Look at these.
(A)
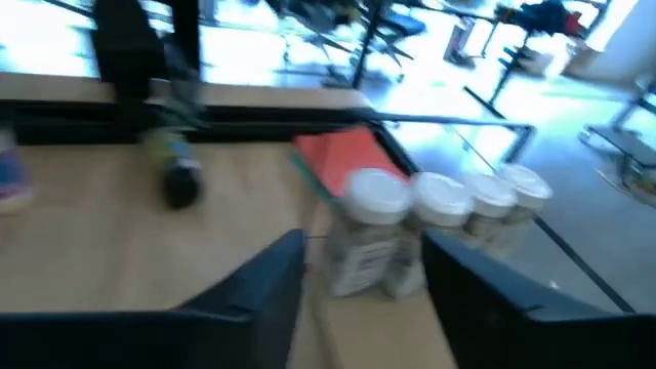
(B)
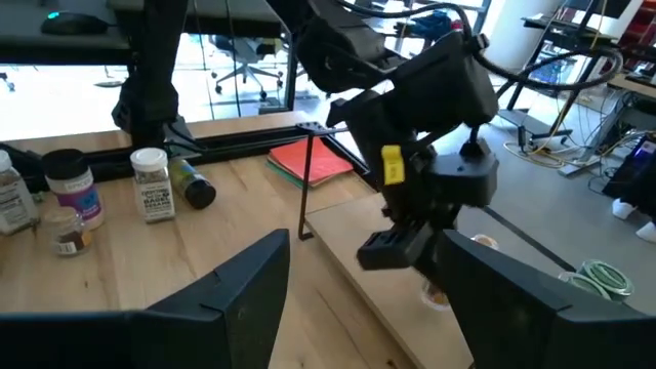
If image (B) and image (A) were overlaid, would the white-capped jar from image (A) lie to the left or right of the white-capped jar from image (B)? right
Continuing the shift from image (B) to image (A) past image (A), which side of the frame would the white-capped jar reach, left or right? right
